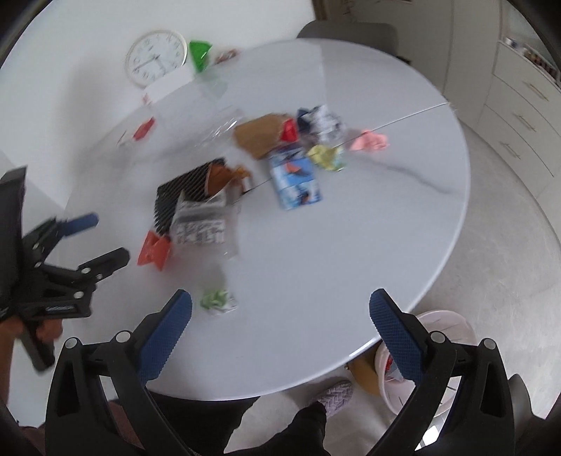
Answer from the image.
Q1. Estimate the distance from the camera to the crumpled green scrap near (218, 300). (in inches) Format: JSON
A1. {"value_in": 8.2}

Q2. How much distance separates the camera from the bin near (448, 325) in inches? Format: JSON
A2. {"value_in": 14.2}

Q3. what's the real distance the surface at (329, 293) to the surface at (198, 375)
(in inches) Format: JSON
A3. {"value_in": 7.0}

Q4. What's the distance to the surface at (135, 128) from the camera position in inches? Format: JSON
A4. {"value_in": 20.0}

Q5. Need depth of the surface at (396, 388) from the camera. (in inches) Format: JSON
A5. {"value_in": 15.6}

